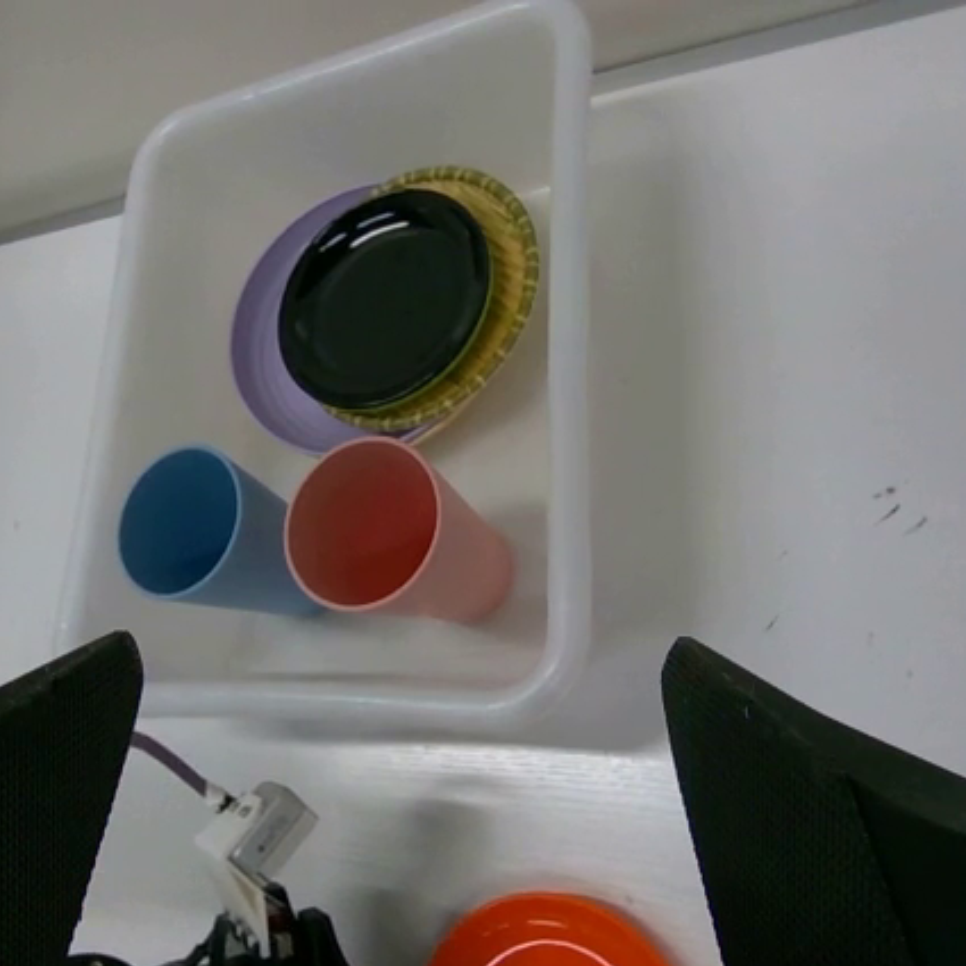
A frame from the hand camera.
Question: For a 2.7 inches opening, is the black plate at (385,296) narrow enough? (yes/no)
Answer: No

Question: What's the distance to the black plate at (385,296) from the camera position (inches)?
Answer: Around 22.0 inches

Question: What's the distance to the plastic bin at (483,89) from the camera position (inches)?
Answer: Around 20.5 inches

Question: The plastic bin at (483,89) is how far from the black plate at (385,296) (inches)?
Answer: Around 5.2 inches

